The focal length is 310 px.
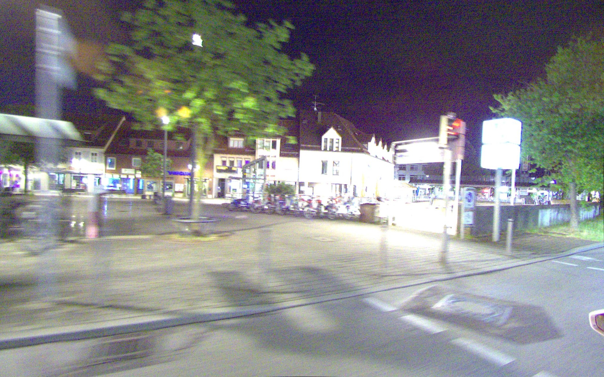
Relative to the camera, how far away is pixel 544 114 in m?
12.2

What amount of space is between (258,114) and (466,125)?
525 centimetres

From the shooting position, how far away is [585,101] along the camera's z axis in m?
10.6

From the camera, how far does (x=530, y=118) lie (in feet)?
46.7

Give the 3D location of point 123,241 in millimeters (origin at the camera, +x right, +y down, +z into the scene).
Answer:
(-4183, 1127, 7169)

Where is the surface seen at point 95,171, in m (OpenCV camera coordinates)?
(-34.21, -3.00, 50.65)

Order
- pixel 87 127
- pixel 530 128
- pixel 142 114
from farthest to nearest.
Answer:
pixel 87 127, pixel 530 128, pixel 142 114

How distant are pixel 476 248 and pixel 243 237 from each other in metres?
6.26

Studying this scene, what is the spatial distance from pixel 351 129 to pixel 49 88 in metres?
49.7

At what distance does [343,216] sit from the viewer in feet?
51.5

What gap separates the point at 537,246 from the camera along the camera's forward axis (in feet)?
29.5

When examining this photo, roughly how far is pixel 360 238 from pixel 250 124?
464 cm

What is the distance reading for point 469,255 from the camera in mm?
7461

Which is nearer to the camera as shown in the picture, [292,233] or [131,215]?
[292,233]

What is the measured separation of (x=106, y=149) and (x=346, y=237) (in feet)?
148

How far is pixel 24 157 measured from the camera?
107 feet

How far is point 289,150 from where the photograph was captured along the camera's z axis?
1790 inches

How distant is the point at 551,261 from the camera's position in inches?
290

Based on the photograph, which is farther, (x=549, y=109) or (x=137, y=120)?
(x=549, y=109)

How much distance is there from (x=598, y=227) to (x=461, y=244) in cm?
988

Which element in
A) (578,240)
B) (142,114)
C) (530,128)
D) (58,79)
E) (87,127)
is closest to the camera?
(58,79)

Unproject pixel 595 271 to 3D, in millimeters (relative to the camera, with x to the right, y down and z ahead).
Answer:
(6037, 1611, 6426)

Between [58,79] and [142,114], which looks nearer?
[58,79]
